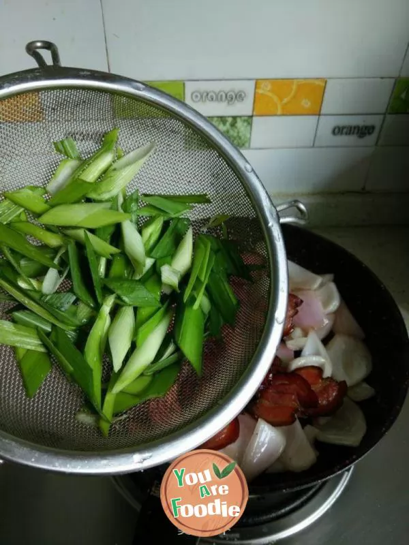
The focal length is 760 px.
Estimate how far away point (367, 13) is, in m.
0.589
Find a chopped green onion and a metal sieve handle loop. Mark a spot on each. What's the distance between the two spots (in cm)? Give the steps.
Chopped green onion: pixel (99, 345), depth ≈ 50.5 cm
Metal sieve handle loop: pixel (38, 55), depth ≈ 50.4 cm
Difference across the image ≈ 19.6 cm
Depth difference = 50.5 - 50.4 = 0.1 cm
Distance = sqrt(difference across the image^2 + depth difference^2) = sqrt(19.6^2 + 0.1^2) = 19.6 cm
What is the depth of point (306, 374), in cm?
55.5
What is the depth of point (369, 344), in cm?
59.8
